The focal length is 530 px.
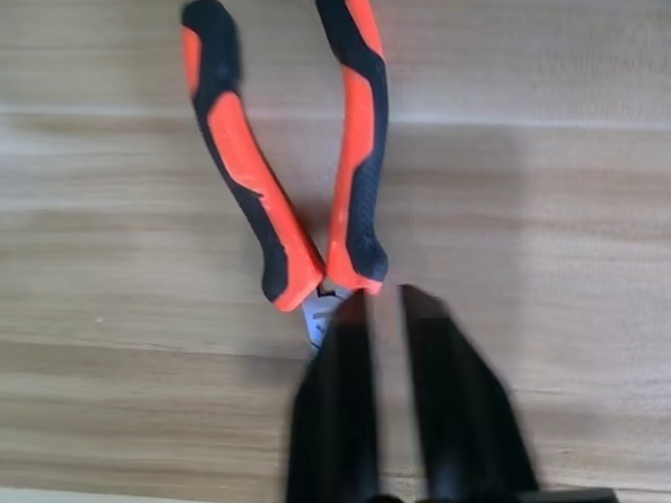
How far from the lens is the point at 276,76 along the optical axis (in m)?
0.173

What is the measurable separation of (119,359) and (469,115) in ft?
0.495

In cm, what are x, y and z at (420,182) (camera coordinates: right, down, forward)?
(2.8, -2.3, 17.6)

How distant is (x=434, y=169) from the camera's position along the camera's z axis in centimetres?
17.5

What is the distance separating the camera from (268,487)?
19.4 cm

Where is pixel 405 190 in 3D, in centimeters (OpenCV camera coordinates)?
(2.4, -2.0, 17.6)

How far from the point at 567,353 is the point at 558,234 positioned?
41mm

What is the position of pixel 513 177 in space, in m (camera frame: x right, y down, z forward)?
(0.059, -0.025, 0.173)

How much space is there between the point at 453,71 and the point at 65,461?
199 millimetres

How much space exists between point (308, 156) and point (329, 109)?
16 mm

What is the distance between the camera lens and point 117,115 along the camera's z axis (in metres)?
0.183

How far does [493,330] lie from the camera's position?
0.587 ft

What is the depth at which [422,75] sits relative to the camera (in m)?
0.170

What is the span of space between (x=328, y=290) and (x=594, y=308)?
93mm

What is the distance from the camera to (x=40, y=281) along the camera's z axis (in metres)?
0.193

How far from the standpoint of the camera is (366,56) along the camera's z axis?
0.513 ft

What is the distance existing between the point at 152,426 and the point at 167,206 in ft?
0.269

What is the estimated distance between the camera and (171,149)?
183 millimetres
